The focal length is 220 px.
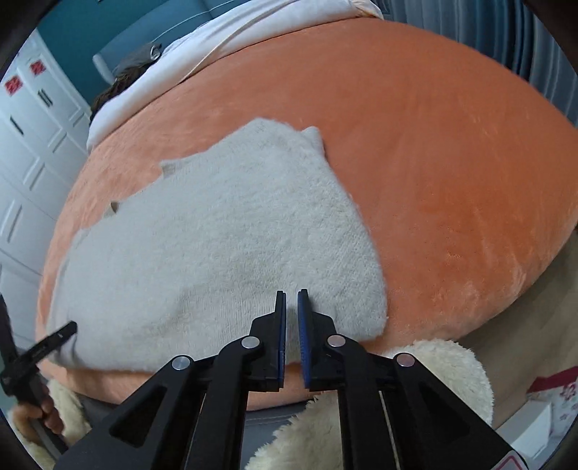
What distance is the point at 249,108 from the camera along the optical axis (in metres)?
0.32

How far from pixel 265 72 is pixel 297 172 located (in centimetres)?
41.6

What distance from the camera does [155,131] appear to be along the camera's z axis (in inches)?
17.03

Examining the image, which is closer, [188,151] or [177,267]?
[177,267]

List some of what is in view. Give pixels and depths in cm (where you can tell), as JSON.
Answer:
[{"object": "sweater", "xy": [224, 235], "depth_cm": 17.5}, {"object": "box", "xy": [538, 415]}]

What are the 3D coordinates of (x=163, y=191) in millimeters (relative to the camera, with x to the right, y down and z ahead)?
(-162, -68, 246)

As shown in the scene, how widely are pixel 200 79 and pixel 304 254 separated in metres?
0.79

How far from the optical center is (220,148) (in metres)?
0.24

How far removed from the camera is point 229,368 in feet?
0.22

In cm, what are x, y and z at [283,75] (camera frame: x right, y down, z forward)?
(-1.7, -35.5, 37.4)

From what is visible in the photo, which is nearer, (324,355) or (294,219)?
(324,355)

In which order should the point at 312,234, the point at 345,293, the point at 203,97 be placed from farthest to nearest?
the point at 203,97, the point at 312,234, the point at 345,293

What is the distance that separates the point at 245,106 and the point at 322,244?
0.32m

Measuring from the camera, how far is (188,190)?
0.22m

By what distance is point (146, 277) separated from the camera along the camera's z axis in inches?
7.27

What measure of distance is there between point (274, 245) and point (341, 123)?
7.26 inches

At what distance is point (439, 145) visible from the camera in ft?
0.62

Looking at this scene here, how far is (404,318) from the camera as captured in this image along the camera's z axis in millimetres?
131
